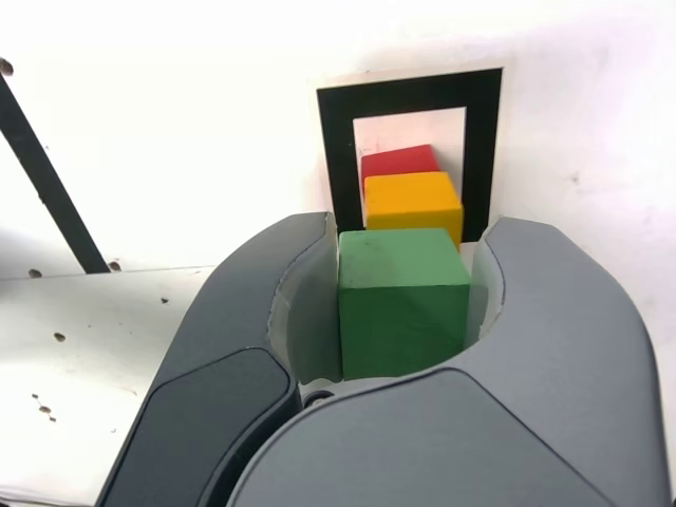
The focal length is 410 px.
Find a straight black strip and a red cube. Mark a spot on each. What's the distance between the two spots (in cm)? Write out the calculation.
Straight black strip: at (42, 174), depth ≈ 25.7 cm
Red cube: at (398, 162), depth ≈ 22.9 cm
Difference across the image ≈ 22.0 cm
Depth difference = 25.7 - 22.9 = 2.8 cm
Distance = sqrt(difference across the image^2 + depth difference^2) = sqrt(22.0^2 + 2.8^2) = 22.2 cm
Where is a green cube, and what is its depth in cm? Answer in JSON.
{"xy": [402, 301], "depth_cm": 11.9}
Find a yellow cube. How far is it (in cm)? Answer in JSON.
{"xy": [414, 205], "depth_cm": 18.0}
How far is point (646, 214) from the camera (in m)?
0.25
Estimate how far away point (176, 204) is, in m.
0.27
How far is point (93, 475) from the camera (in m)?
0.47
